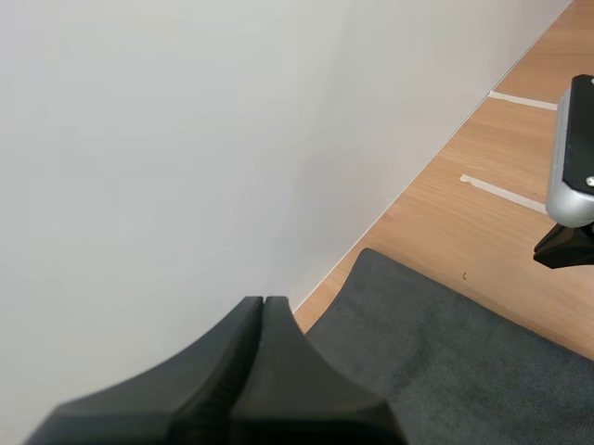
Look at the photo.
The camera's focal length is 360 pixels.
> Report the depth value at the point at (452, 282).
around 0.443 meters
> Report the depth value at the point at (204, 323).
around 0.409 meters
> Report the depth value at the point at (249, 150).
around 0.342 meters
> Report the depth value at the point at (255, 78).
around 0.312 meters
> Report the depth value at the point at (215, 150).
around 0.319 meters
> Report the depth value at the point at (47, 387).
around 0.319 meters
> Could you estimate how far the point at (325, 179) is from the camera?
around 0.428 meters
